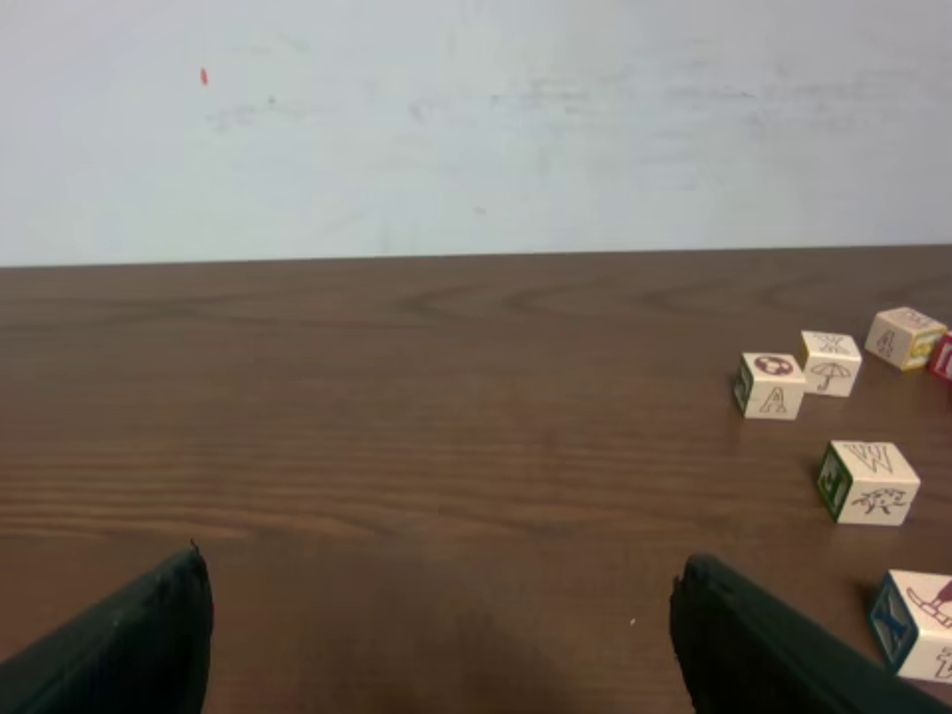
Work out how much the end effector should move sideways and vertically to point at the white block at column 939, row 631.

18.4 cm right, 12.2 cm down.

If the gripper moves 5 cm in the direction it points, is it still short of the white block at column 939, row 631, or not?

Yes.

